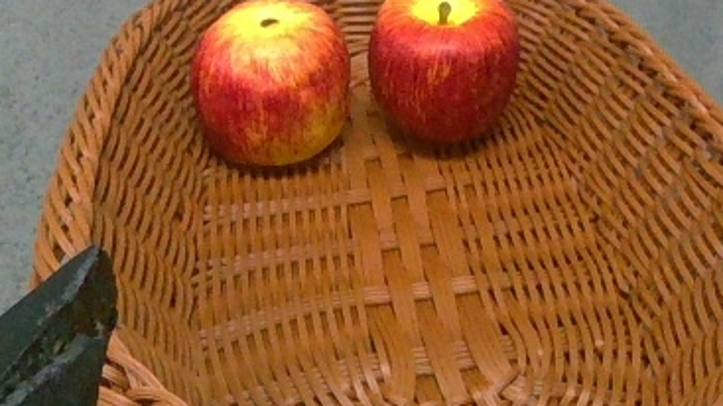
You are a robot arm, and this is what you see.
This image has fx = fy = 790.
(1) Project the fingertip-to-brown wicker basket near <393, 343> vector onto the approach axis: how long is it?
a. 0.181 m
b. 0.110 m
c. 0.490 m
d. 0.298 m
Solution: b
(2) What's the vertical misalignment between the gripper heading and the brown wicker basket near <393, 343>, seen in the wrist cam?
a. 0.138 m up
b. 0.138 m down
Solution: b
